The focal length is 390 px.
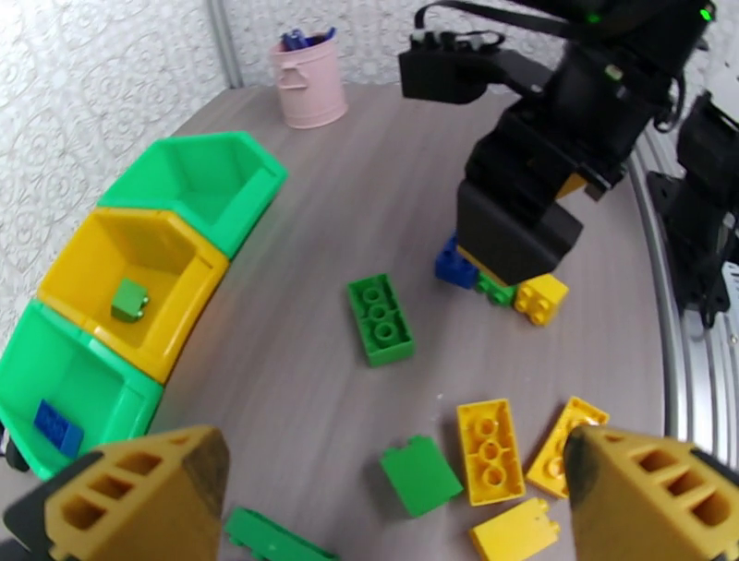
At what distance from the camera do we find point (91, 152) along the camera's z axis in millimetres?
429

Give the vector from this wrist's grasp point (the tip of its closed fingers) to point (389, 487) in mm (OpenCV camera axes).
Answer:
(-1, 88, 120)

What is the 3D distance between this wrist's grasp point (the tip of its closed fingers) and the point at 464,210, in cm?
12.4

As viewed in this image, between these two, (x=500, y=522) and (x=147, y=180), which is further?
(x=147, y=180)

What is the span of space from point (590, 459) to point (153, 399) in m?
0.269

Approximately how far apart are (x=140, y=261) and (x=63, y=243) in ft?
0.767

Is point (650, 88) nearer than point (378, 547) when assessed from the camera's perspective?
Yes

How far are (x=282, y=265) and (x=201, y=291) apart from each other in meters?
0.081

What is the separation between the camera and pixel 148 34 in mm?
456

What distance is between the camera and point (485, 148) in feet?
0.541

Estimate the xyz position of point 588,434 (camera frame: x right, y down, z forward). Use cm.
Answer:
(5.1, 4.2, 8.1)

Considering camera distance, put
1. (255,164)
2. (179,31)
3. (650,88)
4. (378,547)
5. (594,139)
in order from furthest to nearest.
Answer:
(179,31)
(255,164)
(378,547)
(594,139)
(650,88)

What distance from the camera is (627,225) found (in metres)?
0.329

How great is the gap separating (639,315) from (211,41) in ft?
2.699

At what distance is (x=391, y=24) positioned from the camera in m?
0.546

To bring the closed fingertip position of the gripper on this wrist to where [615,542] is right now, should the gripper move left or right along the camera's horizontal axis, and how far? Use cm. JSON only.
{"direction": "right", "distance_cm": 4.9}

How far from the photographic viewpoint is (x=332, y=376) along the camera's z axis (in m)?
0.263

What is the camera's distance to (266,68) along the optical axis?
669 mm

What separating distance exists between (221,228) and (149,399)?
157mm

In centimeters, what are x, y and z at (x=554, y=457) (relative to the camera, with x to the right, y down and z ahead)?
(10.5, 11.9, 20.3)

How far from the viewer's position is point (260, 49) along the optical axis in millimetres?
638

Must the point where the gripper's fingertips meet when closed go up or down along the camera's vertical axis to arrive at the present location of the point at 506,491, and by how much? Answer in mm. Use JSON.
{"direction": "down", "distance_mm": 81}

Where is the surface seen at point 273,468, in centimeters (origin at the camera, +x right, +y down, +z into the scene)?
(-7.6, 13.3, 22.2)

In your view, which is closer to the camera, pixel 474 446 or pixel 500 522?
pixel 500 522

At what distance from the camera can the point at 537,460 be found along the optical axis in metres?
0.198

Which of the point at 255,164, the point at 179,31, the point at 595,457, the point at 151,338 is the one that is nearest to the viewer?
the point at 595,457

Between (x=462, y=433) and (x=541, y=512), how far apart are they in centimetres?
7.0
